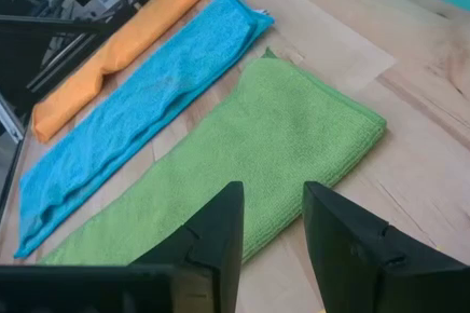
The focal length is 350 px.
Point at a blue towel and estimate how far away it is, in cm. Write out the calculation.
Pixel: (208, 45)
Opposite edges: (20, 220), (248, 7)
Apparent span = sqrt((248 - 20)^2 + (220 - 7)^2) = 312 px
True span: about 39.1 cm
Distance = focal length * true span / apparent span = 350 * 39.1 / 312 = 43.9 cm
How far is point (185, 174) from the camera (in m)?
0.306
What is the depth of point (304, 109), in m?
0.268
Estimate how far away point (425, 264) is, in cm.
5.8
